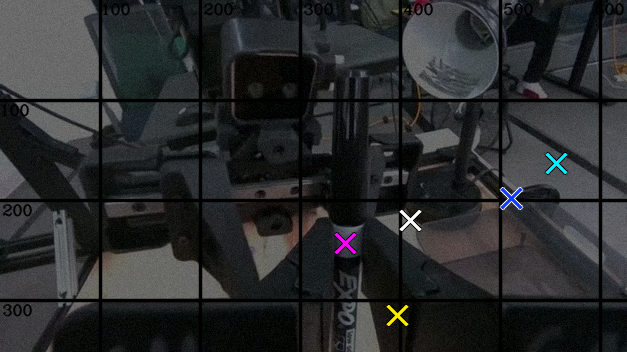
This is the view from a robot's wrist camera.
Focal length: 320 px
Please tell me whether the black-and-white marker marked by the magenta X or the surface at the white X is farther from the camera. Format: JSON {"value": "surface at the white X"}
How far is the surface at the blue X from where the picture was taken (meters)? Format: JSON {"value_m": 0.512}
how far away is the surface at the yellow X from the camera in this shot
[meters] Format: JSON {"value_m": 0.069}
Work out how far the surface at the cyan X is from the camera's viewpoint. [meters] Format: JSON {"value_m": 1.928}
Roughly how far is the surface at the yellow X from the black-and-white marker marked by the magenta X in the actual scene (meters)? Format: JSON {"value_m": 0.031}
